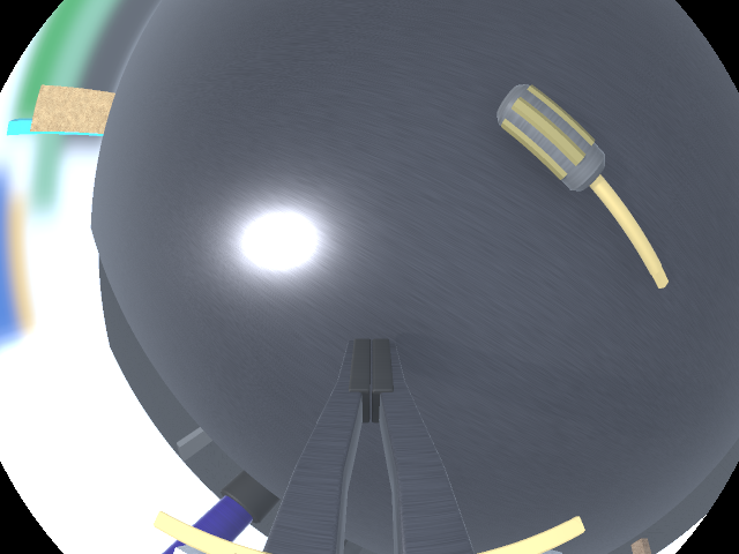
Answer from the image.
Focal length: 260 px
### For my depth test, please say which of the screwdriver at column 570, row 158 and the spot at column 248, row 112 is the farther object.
The spot at column 248, row 112.

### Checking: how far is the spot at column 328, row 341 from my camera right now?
Approx. 14.8 cm.

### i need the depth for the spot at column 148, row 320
Approx. 26.6 cm.

